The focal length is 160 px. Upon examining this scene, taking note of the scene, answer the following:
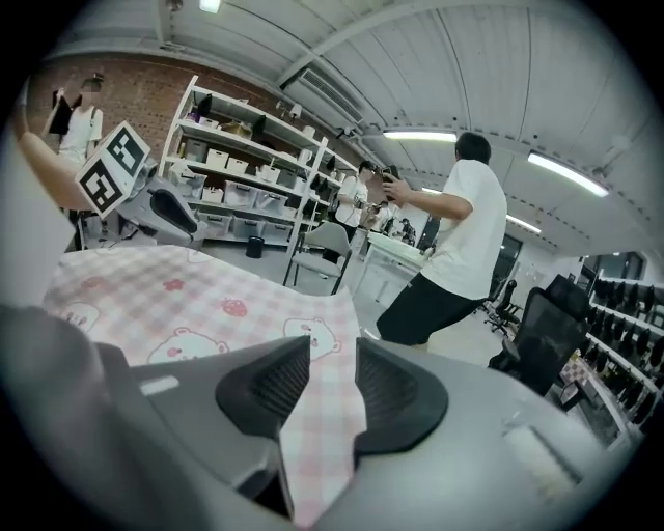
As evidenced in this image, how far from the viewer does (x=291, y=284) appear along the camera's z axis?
5.902 feet

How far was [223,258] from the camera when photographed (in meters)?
1.713

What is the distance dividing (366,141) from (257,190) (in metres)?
3.090

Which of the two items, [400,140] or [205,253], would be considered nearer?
[205,253]

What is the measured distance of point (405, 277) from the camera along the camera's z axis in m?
1.396

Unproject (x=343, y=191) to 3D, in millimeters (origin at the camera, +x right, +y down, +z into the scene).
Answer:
(111, -914, 1959)

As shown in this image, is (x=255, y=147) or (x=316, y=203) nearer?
(x=255, y=147)

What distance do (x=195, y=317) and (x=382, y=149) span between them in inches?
183.24

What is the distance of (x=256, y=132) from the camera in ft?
4.890

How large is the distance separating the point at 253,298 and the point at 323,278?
201.3 centimetres

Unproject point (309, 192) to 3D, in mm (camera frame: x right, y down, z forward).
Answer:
(-428, -1128, 2445)

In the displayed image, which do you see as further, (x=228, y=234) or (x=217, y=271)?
(x=228, y=234)

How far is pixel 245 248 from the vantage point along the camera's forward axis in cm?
219.4

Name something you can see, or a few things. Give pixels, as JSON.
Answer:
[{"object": "tablecloth", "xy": [317, 425]}]

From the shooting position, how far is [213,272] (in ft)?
0.832

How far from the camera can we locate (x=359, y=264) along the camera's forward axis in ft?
11.229

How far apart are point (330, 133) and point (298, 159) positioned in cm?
122.0

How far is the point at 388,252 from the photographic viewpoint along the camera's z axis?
4.137 ft
